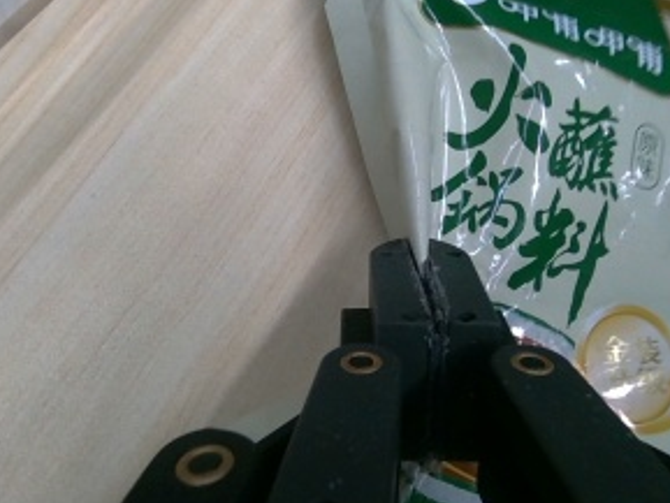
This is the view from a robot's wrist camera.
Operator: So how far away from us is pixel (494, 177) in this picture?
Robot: Roughly 10.0 cm
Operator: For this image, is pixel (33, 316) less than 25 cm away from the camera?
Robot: Yes
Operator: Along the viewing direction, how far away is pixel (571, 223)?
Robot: Roughly 10.1 cm
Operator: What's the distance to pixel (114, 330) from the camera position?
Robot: Roughly 11.2 cm
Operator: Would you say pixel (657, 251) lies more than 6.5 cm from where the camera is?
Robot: Yes
